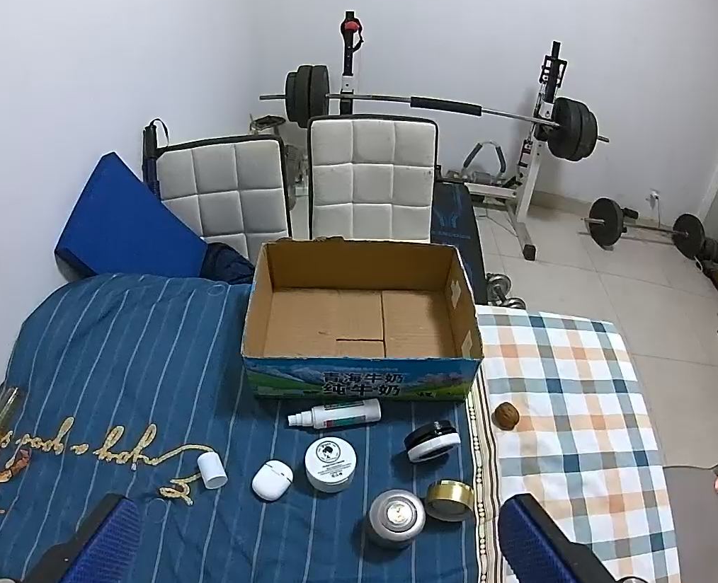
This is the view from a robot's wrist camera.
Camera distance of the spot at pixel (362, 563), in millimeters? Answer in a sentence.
The spot at pixel (362, 563) has a depth from the camera of 446 millimeters.
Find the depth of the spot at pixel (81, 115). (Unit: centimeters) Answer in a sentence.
The spot at pixel (81, 115) is at a depth of 74.6 centimeters.
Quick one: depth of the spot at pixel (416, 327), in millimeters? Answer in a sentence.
The spot at pixel (416, 327) has a depth from the camera of 728 millimeters.
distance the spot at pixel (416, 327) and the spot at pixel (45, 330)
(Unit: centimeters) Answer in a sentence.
Between the spot at pixel (416, 327) and the spot at pixel (45, 330), the distance is 65.3 centimeters.
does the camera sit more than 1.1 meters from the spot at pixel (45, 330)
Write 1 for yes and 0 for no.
0
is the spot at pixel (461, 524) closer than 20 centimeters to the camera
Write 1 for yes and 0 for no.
0
